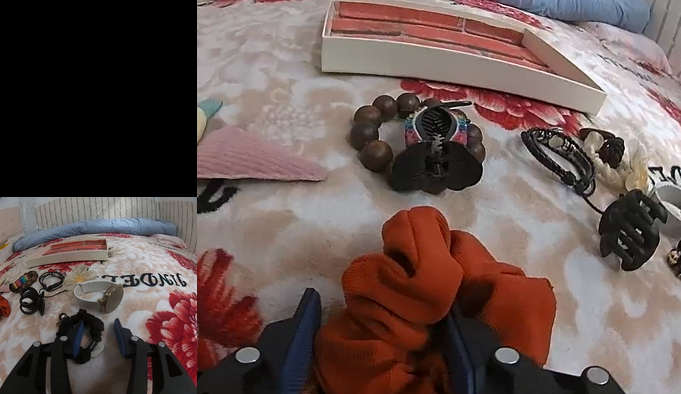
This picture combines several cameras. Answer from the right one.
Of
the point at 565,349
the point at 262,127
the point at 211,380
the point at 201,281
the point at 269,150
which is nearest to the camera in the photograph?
the point at 211,380

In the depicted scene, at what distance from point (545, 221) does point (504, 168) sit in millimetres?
52

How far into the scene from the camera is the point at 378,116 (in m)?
0.213

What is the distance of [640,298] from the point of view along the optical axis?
16.0 centimetres

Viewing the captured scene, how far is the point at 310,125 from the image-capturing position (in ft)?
0.674

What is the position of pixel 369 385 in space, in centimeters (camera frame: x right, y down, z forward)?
(-1.9, 5.5, 8.0)

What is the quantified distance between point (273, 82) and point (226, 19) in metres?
0.291

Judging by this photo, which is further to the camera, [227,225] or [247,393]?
[227,225]

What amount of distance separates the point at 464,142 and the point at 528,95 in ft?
0.614

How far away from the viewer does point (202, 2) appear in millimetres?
477

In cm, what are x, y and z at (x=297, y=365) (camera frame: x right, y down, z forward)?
(-3.7, 4.7, 7.2)

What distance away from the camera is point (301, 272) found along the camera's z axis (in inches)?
4.96

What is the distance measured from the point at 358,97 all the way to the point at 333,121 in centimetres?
4.3

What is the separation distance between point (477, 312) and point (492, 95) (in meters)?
0.253

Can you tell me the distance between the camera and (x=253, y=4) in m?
0.434

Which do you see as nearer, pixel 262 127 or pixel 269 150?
pixel 269 150

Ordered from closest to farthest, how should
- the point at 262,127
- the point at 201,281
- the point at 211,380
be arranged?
the point at 211,380, the point at 201,281, the point at 262,127

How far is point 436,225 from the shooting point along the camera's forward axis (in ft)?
0.380

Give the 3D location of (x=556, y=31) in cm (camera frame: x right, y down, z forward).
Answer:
(34.4, -45.2, 75.0)

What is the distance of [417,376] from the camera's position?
0.085 metres

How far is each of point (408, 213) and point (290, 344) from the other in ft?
0.203

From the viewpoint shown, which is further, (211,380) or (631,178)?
(631,178)

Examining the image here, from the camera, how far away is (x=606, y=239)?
17.2 centimetres
